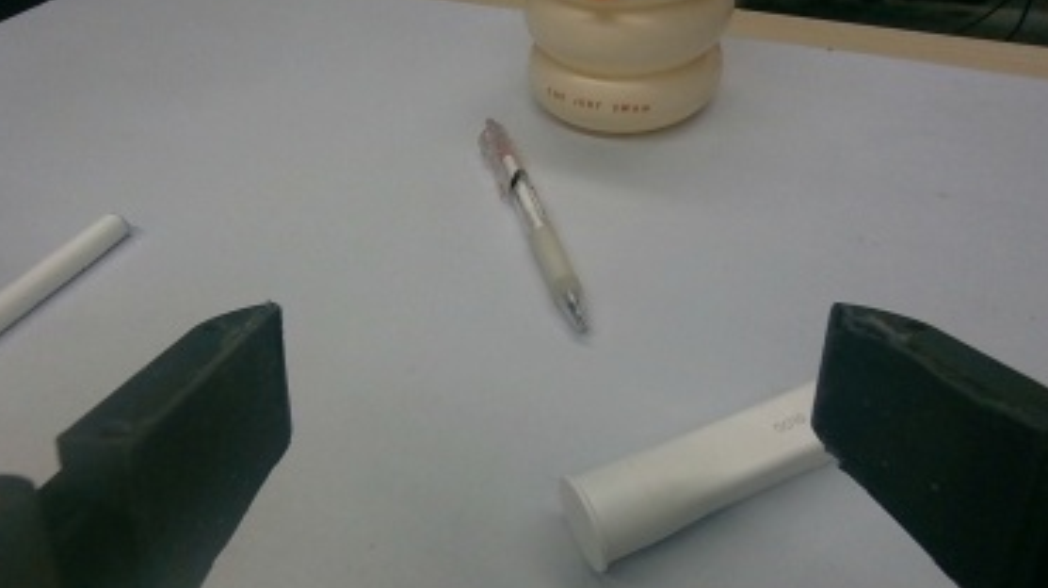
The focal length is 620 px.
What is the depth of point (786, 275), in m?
0.24
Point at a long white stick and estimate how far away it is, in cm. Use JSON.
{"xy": [9, 306], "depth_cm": 25.2}
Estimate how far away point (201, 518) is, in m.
0.07
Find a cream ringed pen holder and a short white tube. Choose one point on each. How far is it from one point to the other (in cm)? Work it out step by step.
Cream ringed pen holder: at (628, 52), depth ~ 27.5 cm
Short white tube: at (693, 470), depth ~ 16.2 cm
Gap in the image plane ~ 15.6 cm
Depth gap = 27.5 - 16.2 = 11.3 cm
Distance = sqrt(gap in the image plane**2 + depth gap**2) = sqrt(15.6**2 + 11.3**2) = 19.3 cm
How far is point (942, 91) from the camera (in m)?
0.32
